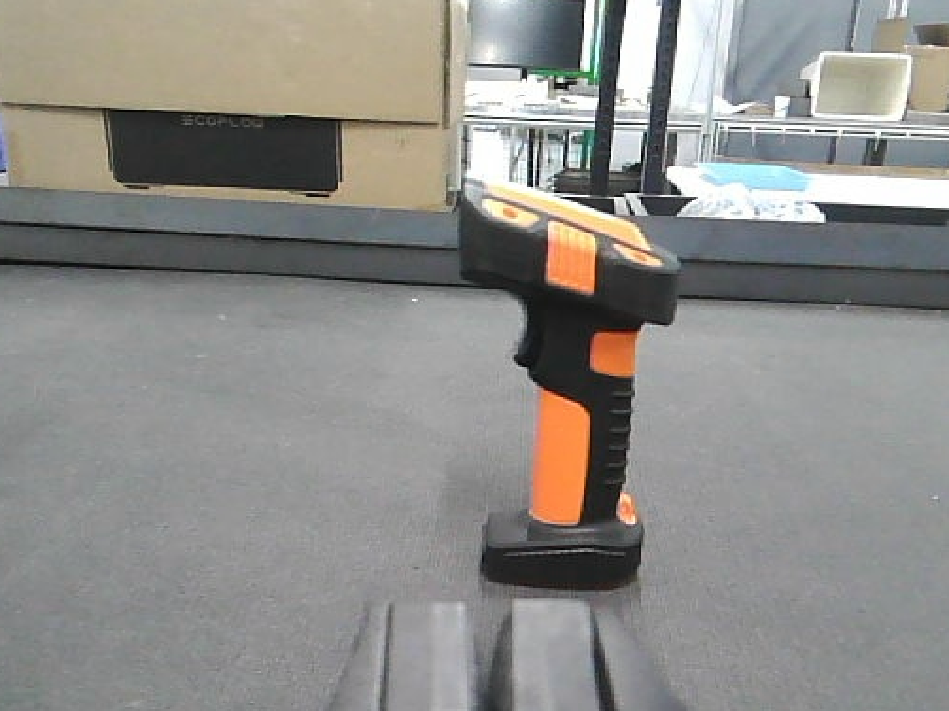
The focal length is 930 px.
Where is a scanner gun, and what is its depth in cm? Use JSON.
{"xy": [568, 398], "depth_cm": 42.0}
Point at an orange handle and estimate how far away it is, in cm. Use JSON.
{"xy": [562, 449], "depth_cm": 42.9}
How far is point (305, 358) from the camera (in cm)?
76.5
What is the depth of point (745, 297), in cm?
100.4
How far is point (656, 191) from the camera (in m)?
2.16
